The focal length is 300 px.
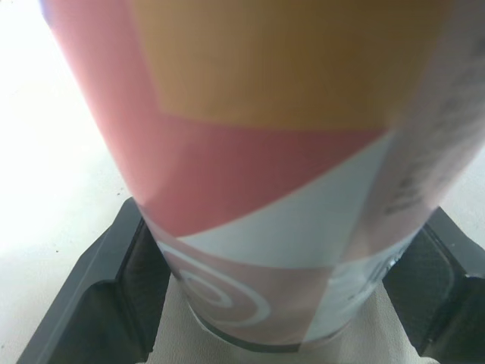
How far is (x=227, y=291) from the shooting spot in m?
0.058

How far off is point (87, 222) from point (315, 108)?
10.4 cm

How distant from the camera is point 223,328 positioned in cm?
7.0

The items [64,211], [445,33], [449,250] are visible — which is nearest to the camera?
[445,33]

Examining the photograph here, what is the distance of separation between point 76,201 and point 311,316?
0.339ft

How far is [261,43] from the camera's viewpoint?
34 millimetres

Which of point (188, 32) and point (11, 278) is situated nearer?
point (188, 32)

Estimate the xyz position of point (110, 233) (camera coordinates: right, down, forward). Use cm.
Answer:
(-2.9, 1.1, 6.4)

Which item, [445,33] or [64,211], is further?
[64,211]

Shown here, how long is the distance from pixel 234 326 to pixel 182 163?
0.041 metres

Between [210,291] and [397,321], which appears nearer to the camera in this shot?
[210,291]

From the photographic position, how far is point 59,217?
115 millimetres

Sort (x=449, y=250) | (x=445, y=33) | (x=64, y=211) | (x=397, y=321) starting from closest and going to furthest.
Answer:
(x=445, y=33)
(x=449, y=250)
(x=397, y=321)
(x=64, y=211)

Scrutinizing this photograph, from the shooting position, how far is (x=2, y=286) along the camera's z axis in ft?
0.314

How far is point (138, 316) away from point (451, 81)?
69mm

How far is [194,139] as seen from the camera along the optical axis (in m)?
0.044

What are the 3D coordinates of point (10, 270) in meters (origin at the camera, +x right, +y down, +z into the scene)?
(-0.079, 0.031, 0.099)

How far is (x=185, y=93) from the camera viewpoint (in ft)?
0.132

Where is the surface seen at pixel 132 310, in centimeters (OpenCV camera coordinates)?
(-2.3, 2.6, 6.0)

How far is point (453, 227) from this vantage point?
6.3 cm

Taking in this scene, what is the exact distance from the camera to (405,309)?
0.225 ft

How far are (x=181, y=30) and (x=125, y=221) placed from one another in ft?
0.149

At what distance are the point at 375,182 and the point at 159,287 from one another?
0.053 metres
